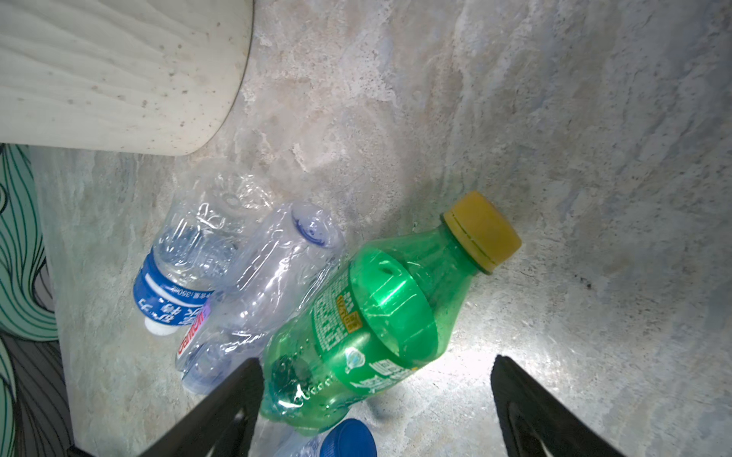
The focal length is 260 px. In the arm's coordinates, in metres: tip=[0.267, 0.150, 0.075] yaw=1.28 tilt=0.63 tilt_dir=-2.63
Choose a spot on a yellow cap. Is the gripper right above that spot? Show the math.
Yellow cap: at (483, 232)
Where the gripper would land: (387, 354)
Gap right in the image ≈ 0.035 m
Gap up in the image ≈ 0.047 m
Image right, in the arm's axes = (cos(yaw), sin(yaw)) = (cos(1.28), sin(1.28)) = (0.287, 0.958)
Image up, in the arm's axes = (-sin(yaw), cos(yaw)) = (-0.958, 0.287)
Move = gap right × image right + gap up × image up = 0.035 × (0.287, 0.958) + 0.047 × (-0.958, 0.287) = (-0.035, 0.047) m
New position = tip + move = (0.267, 0.150) + (-0.035, 0.047) = (0.232, 0.197) m
Distance to move = √((-0.035)² + 0.047²) = 0.059 m
Lined up (within 0.02 m)? 0.059 ≥ 0.02, so no
